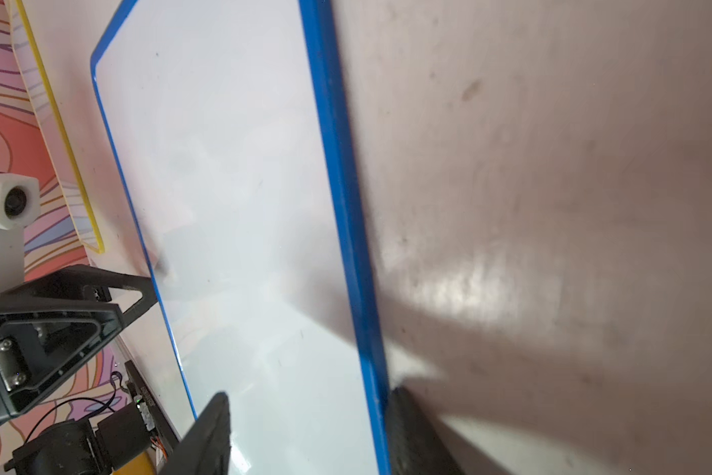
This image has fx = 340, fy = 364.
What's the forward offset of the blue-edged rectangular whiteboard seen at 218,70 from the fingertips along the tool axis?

about 5.7 cm

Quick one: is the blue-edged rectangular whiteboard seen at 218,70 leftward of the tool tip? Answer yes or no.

yes

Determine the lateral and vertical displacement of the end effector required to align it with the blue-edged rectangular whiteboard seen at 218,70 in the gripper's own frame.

3.2 cm to the left, 7.8 cm up

